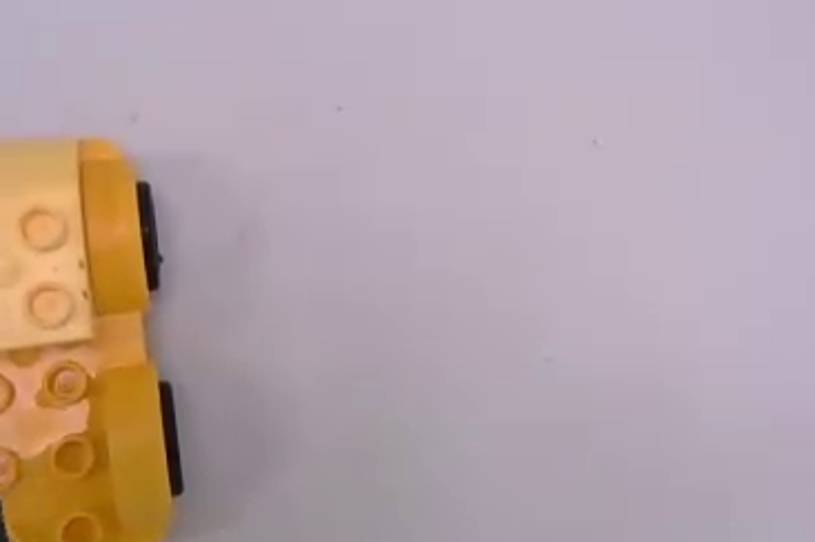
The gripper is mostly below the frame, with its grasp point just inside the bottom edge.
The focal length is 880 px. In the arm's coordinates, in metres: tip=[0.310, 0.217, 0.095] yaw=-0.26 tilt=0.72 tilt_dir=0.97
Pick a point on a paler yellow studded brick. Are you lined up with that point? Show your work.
Paler yellow studded brick: pixel (5, 252)
Where the gripper would land if it went straight down: (279, 461)
Gap right in the picture ≈ -0.061 m
Gap up in the picture ≈ 0.045 m
Picture right, in the arm's axes = (cos(yaw), sin(yaw)) = (cos(-0.26), sin(-0.26)) = (0.966, -0.257)
Picture up, in the arm's axes = (-sin(yaw), cos(yaw)) = (0.257, 0.966)
Move = gap right × picture right + gap up × picture up = -0.061 × (0.966, -0.257) + 0.045 × (0.257, 0.966) = (-0.047, 0.059) m
New position = tip + move = (0.310, 0.217) + (-0.047, 0.059) = (0.263, 0.276) m
Length of the move = √((-0.047)² + 0.059²) = 0.075 m
Lined up (within 0.02 m)? 0.075 ≥ 0.02, so no
